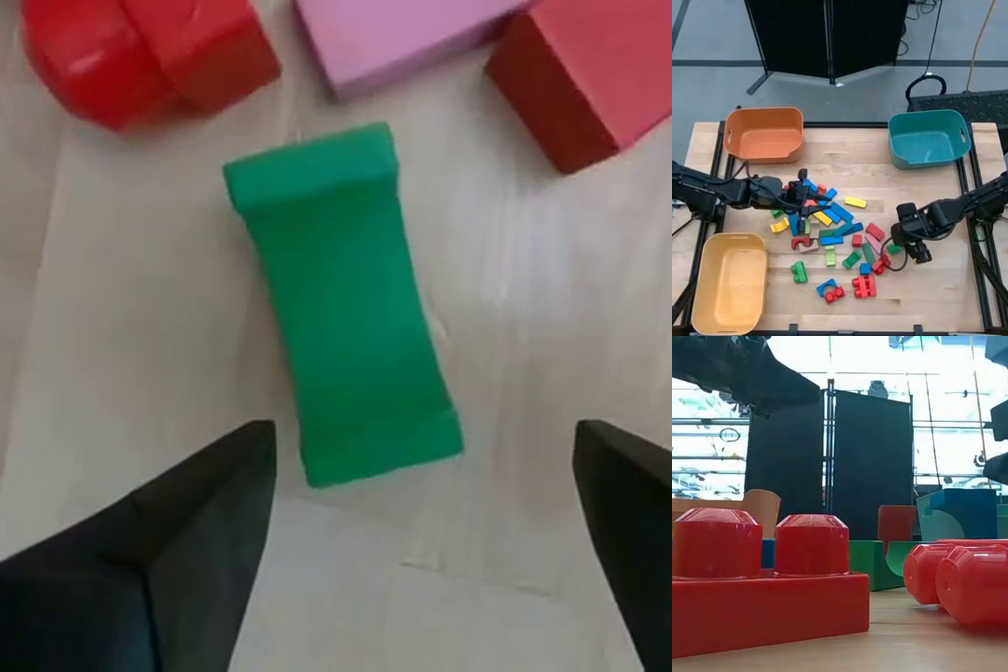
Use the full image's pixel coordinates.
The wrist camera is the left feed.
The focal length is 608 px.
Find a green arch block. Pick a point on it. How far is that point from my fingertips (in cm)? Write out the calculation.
Where the fingertips would meet: at (429, 442), depth: about 10.9 cm
Green arch block: at (340, 301), depth: about 11.5 cm
Forward = object depth - fingertip depth = 11.5 - 10.9 = 0.6 cm
Right of the fingertips: about -1.6 cm
Down from the fingertips: about -2.6 cm
Total distance = sqrt(forward^2 + right^2 + down^2) = sqrt(0.6^2 + (-1.6)^2 + (-2.6)^2) = 3.1 cm
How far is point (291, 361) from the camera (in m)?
0.117
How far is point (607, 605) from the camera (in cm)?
14.4
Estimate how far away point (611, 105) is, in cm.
10.3
